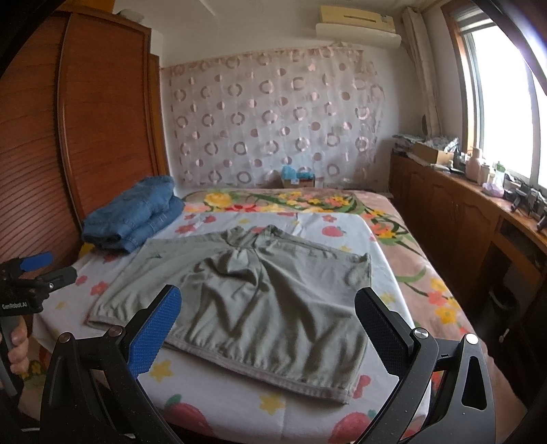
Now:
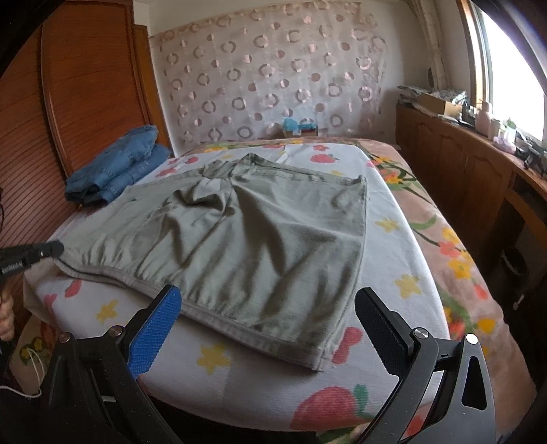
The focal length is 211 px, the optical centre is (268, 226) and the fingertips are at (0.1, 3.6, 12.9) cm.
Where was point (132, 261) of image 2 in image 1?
[179, 326]
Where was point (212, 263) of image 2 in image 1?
[259, 334]
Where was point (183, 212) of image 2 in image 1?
[219, 283]
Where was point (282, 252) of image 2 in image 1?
[313, 326]
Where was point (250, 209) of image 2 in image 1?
[280, 285]
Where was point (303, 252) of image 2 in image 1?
[328, 325]
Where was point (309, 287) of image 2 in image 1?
[335, 351]
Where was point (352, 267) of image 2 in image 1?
[363, 335]
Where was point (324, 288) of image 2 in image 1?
[345, 351]
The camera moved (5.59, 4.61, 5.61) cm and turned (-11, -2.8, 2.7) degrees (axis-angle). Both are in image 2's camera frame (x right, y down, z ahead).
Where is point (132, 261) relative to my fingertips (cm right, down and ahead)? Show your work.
Same point in image 1: (179, 326)
Lens distortion: too large to triangulate
Depth ≈ 20.2 cm
Right of the camera ≈ -15.4 cm
Down from the camera ≈ 3.9 cm
From the fingertips = (right, down, depth) − fingertips = (-15.4, 3.9, 20.2) − (0.1, 3.6, 12.9) = (-15.5, 0.3, 7.3) cm
Between the fingers? no
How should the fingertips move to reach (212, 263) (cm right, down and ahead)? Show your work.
Same point in image 1: (259, 334)
Lens distortion: small
With the camera's turn undone = (259, 334) rotated by (11, 2.8, -2.7) degrees = (273, 287)
Shift in x = 273 − 212 = 61 px
Pixels from centre = 273 − 268 = 5 px
Depth = (focal length × move right − pixels from centre × move ahead) / shift = (211 × 5.59 − 5 × 5.61) / 61 = (1179.49 − 28.05) / 61 = 1151.44 / 61 = 18.9 cm
Right of the camera = (x − centre x) × depth / focal length = (212 − 268) × 18.9 / 211 = -5.0 cm
Down from the camera = (y − centre y) × depth / focal length = (263 − 226) × 18.9 / 211 = 3.3 cm
From the fingertips = (right, down, depth) − fingertips = (-5.0, 3.3, 18.9) − (0.1, 3.6, 12.9) = (-5.1, -0.3, 6.0) cm
Between the fingers? no
